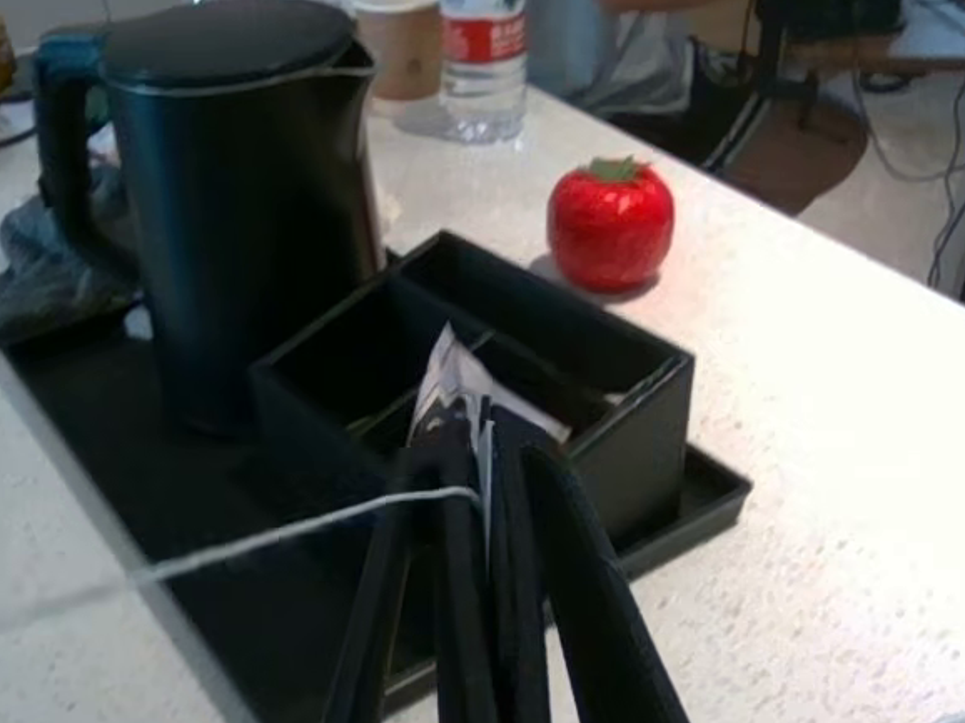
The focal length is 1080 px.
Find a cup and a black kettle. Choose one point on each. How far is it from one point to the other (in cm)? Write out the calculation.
Cup: pixel (396, 5), depth ~ 85.1 cm
Black kettle: pixel (232, 75), depth ~ 44.8 cm
Gap across the image ~ 22.2 cm
Depth gap = 85.1 - 44.8 = 40.3 cm
Total distance = sqrt(gap across the image**2 + depth gap**2) = sqrt(22.2**2 + 40.3**2) = 46.0 cm
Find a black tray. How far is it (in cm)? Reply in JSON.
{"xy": [196, 490], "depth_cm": 52.9}
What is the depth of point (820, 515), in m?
0.49
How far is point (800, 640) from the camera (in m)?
0.43
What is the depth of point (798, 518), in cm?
48.7
